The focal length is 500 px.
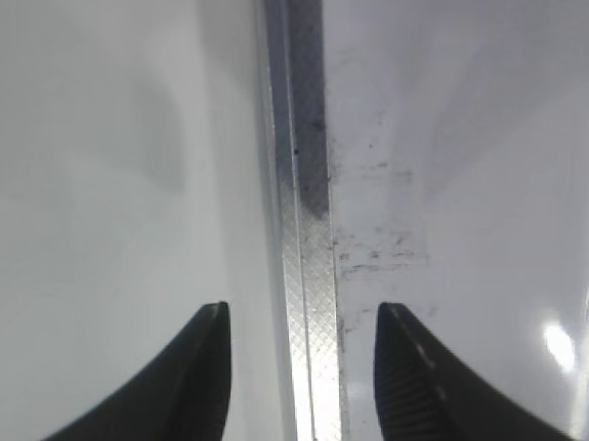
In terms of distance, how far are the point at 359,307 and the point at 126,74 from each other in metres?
0.098

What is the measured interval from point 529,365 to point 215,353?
13.6 cm

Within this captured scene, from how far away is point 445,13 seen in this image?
140 millimetres

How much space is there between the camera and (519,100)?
0.153 m

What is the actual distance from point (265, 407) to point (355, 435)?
3.5cm

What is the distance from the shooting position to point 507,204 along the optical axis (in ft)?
0.535

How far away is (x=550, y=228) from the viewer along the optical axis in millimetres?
169

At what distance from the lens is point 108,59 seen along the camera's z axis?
129 mm

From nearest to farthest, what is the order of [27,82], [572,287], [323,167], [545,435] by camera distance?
[545,435] < [27,82] < [323,167] < [572,287]

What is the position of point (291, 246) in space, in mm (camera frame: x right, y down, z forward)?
(-1, 8, 153)

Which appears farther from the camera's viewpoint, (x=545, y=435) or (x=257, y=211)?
(x=257, y=211)

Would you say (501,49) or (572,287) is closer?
(501,49)

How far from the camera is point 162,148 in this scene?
138 mm

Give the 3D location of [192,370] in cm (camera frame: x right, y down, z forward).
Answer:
(-1.7, 2.6, 8.7)

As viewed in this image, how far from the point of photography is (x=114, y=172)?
0.451ft

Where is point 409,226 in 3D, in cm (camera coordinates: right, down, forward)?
(3.6, 0.2, 15.8)

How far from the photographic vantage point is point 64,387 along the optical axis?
0.506 ft

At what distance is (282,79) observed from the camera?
137 millimetres

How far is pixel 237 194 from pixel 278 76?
0.117 ft

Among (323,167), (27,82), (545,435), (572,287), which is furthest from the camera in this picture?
(572,287)

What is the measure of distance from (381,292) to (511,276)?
0.046 m

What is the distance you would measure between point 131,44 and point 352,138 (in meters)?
0.065

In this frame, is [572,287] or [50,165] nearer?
[50,165]
